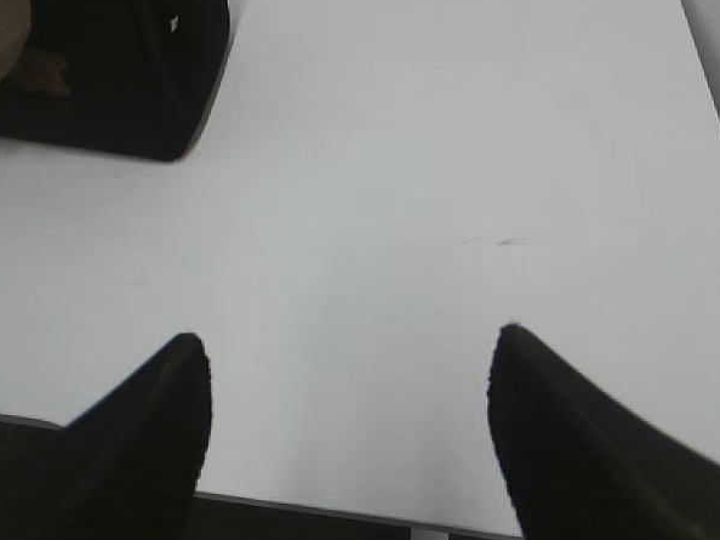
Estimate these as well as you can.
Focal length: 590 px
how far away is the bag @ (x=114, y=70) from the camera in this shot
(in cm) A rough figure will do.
36 centimetres
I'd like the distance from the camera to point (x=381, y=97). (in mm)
467 millimetres
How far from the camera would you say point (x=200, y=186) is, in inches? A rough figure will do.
16 inches
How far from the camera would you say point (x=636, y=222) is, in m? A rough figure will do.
0.42 metres
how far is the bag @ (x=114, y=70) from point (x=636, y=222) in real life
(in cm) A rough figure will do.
36 centimetres
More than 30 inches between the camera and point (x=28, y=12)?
No
